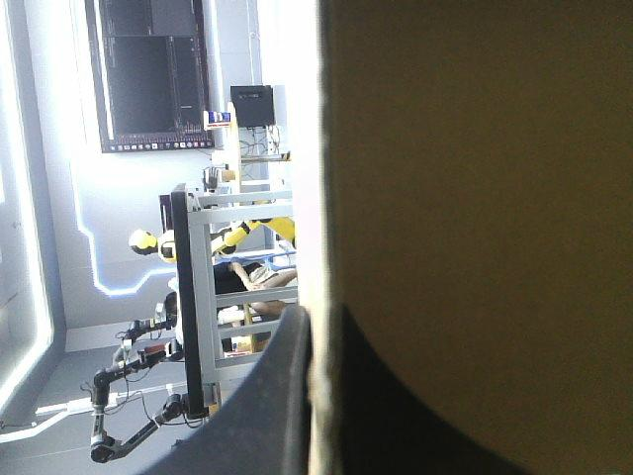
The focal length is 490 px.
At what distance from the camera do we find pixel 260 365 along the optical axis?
0.290 feet

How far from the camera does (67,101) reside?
5443 mm

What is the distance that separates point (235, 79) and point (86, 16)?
1732 millimetres

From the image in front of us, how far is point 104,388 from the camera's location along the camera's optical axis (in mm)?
1793

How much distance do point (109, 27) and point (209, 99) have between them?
4.329 ft

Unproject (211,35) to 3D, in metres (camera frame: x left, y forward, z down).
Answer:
(1.173, 5.690, -2.061)

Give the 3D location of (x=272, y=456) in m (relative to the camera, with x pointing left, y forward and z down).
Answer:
(0.005, 0.061, 0.030)

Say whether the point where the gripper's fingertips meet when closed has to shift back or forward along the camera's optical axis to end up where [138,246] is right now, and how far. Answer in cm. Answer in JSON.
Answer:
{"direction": "forward", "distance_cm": 350.9}

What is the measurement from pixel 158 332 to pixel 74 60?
419.7cm

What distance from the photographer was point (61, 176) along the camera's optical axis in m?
5.50

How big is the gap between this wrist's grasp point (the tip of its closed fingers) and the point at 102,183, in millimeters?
5988

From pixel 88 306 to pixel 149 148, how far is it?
195.6 cm

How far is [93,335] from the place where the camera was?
5704 millimetres

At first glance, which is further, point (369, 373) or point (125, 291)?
point (125, 291)

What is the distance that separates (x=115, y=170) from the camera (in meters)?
5.62

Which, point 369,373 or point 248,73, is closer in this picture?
point 369,373

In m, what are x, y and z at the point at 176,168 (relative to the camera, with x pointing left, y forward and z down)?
(1.602, 5.773, -0.524)

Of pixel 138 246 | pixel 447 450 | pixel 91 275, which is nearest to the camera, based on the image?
pixel 447 450

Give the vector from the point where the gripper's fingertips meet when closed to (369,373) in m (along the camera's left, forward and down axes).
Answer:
(-0.008, -0.035, -0.004)

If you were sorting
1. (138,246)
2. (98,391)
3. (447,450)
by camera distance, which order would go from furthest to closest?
(138,246) > (98,391) > (447,450)

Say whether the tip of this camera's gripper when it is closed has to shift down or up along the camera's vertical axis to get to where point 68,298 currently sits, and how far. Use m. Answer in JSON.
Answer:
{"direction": "down", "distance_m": 0.946}

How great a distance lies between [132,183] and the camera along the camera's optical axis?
566.6cm

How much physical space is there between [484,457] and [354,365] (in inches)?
1.20

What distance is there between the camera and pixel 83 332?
568.9cm

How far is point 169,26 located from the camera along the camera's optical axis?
5.68m

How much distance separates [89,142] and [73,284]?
1636 mm

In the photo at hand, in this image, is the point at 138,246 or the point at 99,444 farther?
the point at 138,246
